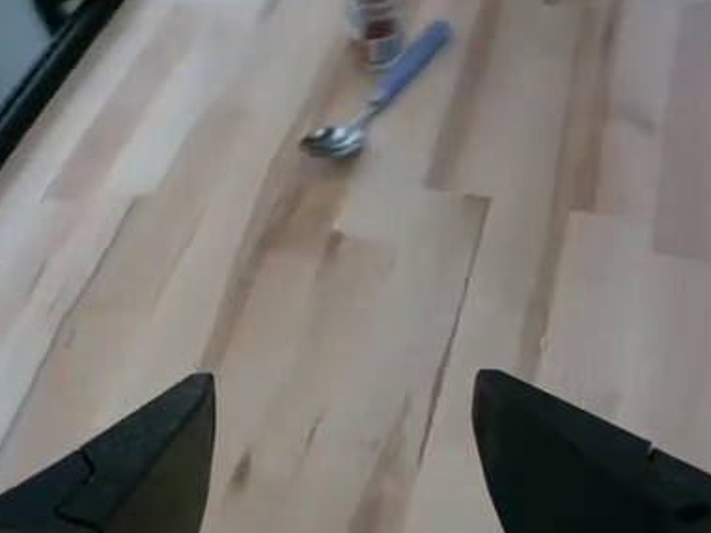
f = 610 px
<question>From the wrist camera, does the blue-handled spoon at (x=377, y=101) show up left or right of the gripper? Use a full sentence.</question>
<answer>In this image, the blue-handled spoon at (x=377, y=101) sits on the gripper's right.</answer>
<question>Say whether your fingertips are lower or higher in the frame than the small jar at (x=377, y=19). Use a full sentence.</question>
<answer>The fingertips are lower in the frame.</answer>
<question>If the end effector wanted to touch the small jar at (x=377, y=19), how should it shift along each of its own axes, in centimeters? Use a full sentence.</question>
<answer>In the end effector's own frame, reaching the small jar at (x=377, y=19) takes a move of 4.8 centimeters to the right, 9.0 centimeters up and 35.4 centimeters forward.</answer>
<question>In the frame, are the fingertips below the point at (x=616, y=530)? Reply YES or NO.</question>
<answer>NO.</answer>
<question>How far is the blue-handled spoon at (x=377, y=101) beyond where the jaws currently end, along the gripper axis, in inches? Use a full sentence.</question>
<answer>Only counting the approach direction, the blue-handled spoon at (x=377, y=101) is forward of the fingertip plane by 13.6 inches.</answer>
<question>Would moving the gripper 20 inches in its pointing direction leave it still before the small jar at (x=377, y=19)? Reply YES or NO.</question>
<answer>NO</answer>
